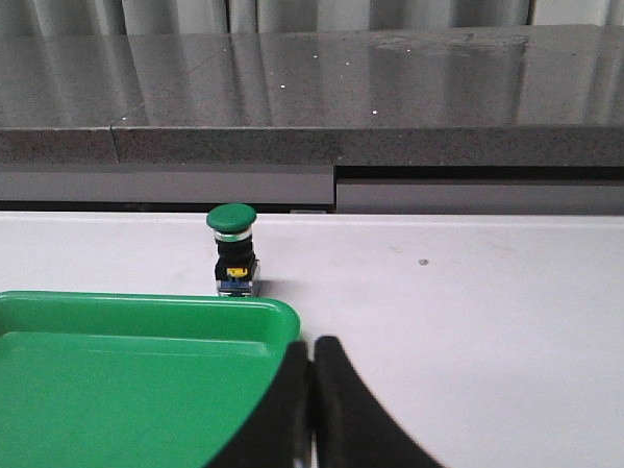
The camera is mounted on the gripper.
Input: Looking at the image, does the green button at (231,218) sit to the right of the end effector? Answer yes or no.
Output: No
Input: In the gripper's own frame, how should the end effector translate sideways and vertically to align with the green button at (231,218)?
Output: 2.5 inches left and 2.0 inches down
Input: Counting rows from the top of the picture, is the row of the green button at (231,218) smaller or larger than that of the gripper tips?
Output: Smaller
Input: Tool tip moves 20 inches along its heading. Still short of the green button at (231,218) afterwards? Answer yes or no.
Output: No
